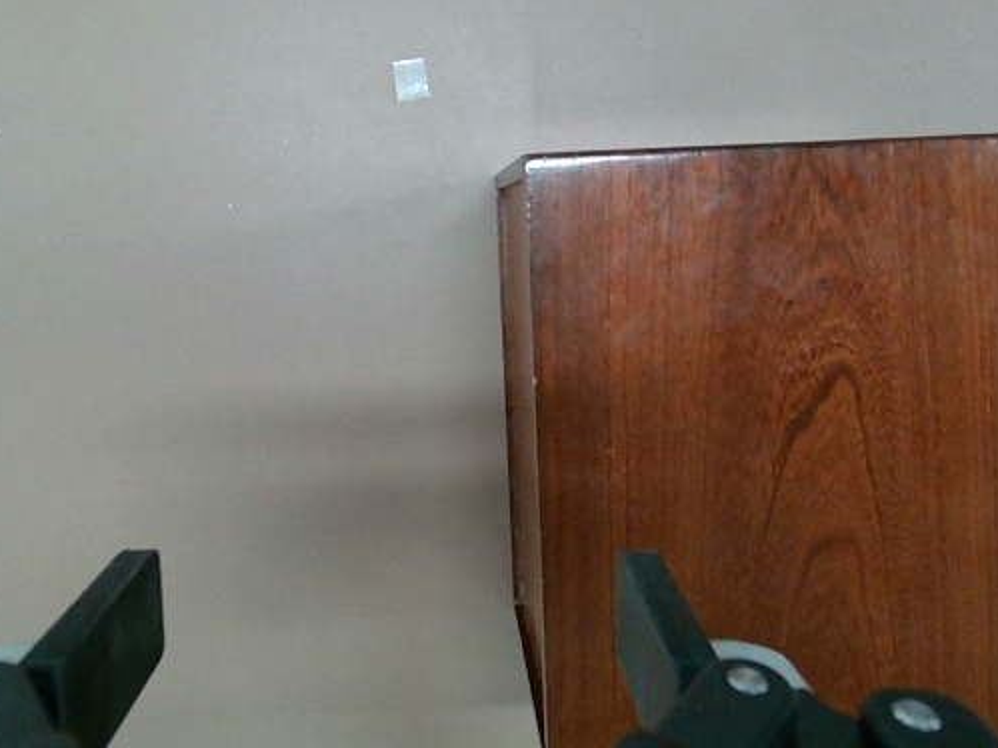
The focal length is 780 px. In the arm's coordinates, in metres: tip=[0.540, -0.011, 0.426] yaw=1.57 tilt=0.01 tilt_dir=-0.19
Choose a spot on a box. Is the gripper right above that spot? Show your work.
Box: at (775, 429)
Spot straight below the gripper: (428, 303)
Offset right in the picture ≈ 0.179 m
Offset up in the picture ≈ -0.042 m
Picture right, in the arm's axes = (cos(yaw), sin(yaw)) = (cos(1.57), sin(1.57)) = (0.001, 1.000)
Picture up, in the arm's axes = (-sin(yaw), cos(yaw)) = (-1.000, 0.001)
Move = offset right × picture right + offset up × picture up = 0.179 × (0.001, 1.000) + (-0.042) × (-1.000, 0.001) = (0.042, 0.179) m
Target = tip + move = (0.540, -0.011) + (0.042, 0.179) = (0.582, 0.168) m
Distance to move = √(0.042² + 0.179²) = 0.184 m
Lined up (within 0.02 m)? 0.184 ≥ 0.02, so no
